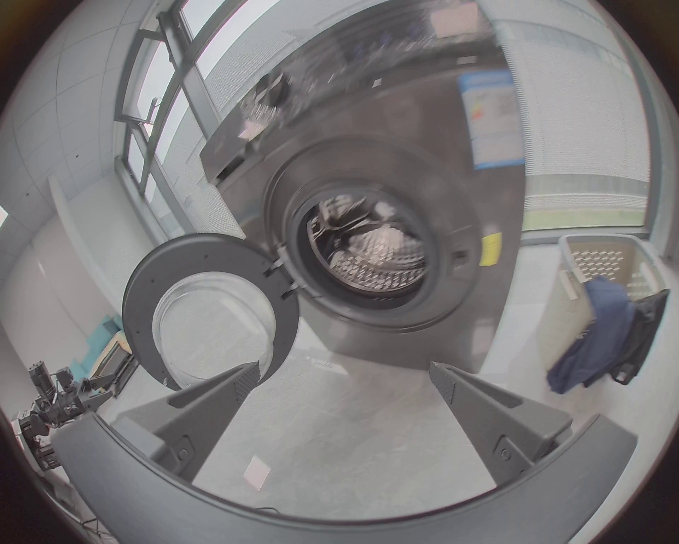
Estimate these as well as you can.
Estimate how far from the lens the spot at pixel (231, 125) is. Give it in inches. 9.8 in.
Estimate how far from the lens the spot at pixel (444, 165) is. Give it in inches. 7.5 in.
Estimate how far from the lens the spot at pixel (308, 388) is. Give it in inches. 26.2 in.
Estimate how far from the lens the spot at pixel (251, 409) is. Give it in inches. 25.6 in.
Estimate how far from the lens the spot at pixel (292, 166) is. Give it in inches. 10.9 in.
